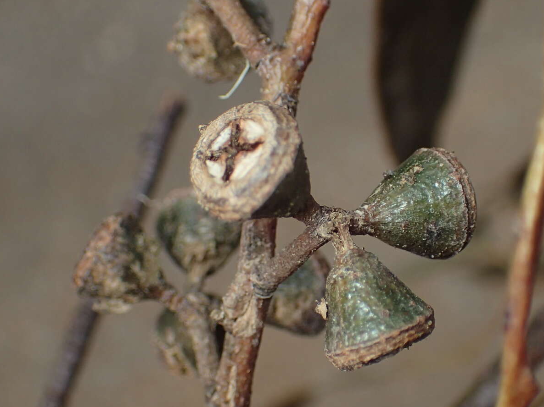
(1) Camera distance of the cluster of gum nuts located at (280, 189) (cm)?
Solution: 9.2 centimetres
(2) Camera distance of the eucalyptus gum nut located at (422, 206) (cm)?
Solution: 9.8 centimetres
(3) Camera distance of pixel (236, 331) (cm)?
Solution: 10.4 centimetres
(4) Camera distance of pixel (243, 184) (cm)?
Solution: 9.1 centimetres
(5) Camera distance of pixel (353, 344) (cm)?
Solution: 9.6 centimetres
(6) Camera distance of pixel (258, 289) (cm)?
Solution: 10.1 centimetres
